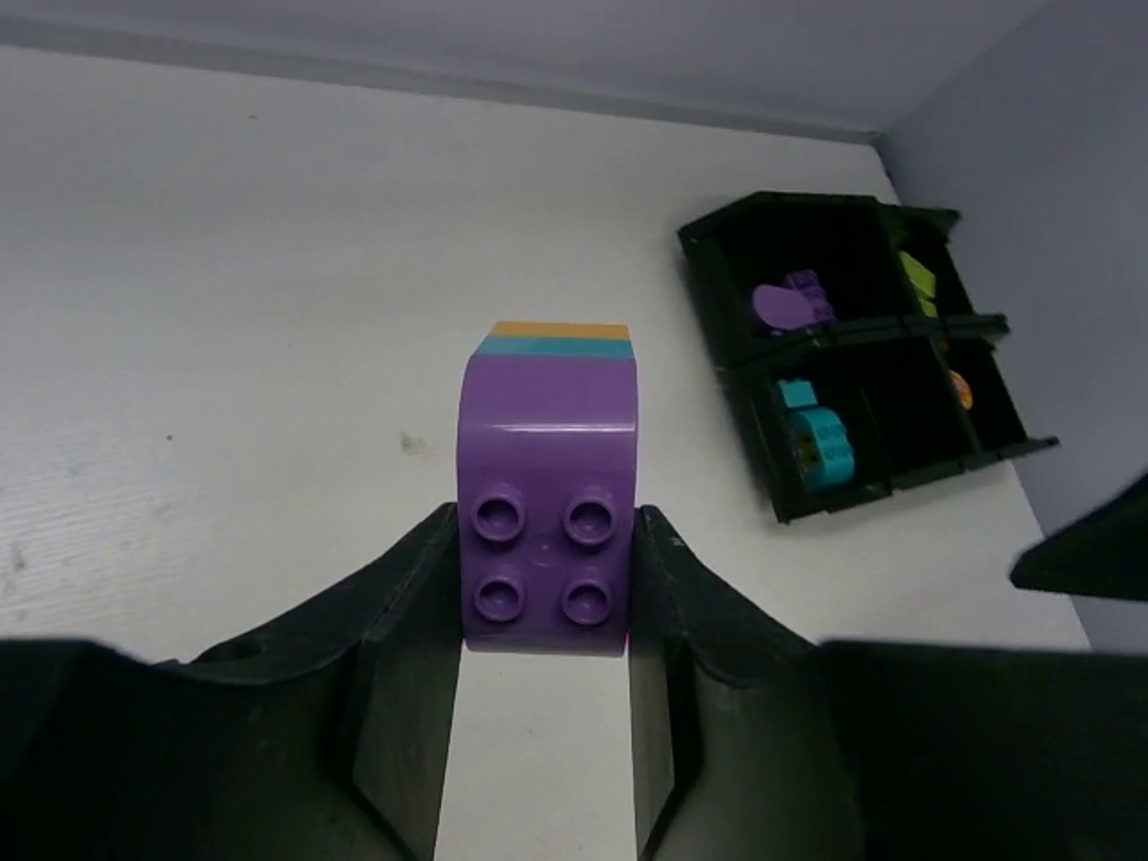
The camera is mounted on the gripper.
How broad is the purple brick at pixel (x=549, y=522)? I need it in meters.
Close to 0.031 meters.

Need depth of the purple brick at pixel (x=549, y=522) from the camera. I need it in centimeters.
It's roughly 12.4 centimeters from the lens.

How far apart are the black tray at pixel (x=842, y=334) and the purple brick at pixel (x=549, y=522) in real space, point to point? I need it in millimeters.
It comes to 449 millimeters.

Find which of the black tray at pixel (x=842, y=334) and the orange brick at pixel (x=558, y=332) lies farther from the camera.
The black tray is the more distant one.

